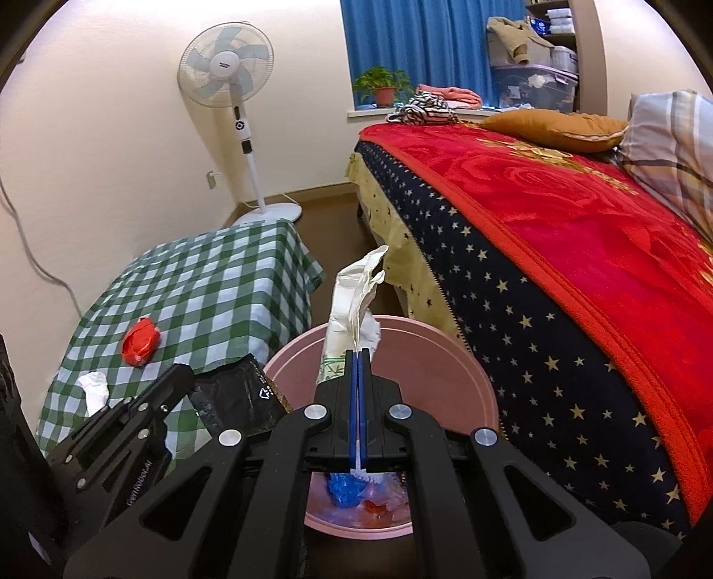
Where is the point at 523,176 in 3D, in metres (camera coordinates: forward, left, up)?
(0.290, -0.222, 0.155)

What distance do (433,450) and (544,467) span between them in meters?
0.173

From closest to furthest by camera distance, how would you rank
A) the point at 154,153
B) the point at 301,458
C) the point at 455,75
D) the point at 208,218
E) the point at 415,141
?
1. the point at 301,458
2. the point at 415,141
3. the point at 154,153
4. the point at 208,218
5. the point at 455,75

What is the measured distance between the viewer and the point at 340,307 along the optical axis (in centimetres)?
14.4

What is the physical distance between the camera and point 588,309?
130mm

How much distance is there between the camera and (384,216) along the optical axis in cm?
61.6

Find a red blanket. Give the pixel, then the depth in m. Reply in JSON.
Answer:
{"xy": [579, 232], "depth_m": 0.185}

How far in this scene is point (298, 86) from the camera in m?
1.126

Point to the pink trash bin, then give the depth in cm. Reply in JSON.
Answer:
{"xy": [445, 356], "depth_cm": 29.9}

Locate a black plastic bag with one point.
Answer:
(235, 396)

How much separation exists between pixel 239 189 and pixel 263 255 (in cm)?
125.3

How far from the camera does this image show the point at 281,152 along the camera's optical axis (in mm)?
1347

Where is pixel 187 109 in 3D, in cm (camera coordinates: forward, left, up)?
(86.2, 76.8, 83.9)

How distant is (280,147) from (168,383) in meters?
1.509

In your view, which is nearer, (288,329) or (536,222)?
(536,222)

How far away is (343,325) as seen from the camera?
136mm

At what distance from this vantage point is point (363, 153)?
828mm

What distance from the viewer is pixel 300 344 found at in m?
0.316

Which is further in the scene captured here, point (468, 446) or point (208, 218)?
point (208, 218)

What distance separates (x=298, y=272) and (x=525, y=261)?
0.432 meters
